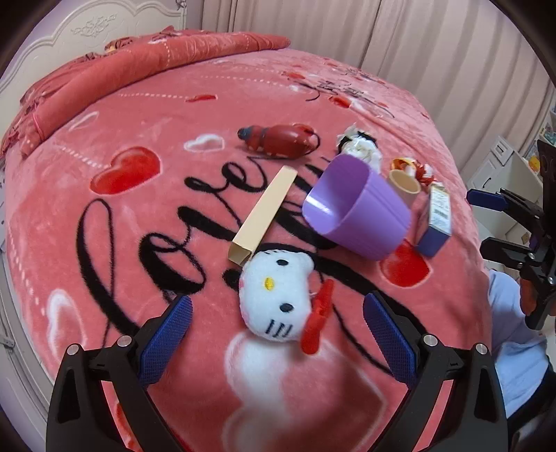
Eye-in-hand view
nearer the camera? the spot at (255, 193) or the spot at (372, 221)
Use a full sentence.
Of the spot at (255, 193) and the spot at (372, 221), the camera is closer to the spot at (372, 221).
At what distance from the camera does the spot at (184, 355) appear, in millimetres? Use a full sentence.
Relative to the camera, the spot at (184, 355) sits at a depth of 104 millimetres.
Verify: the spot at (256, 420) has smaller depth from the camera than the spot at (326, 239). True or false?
True
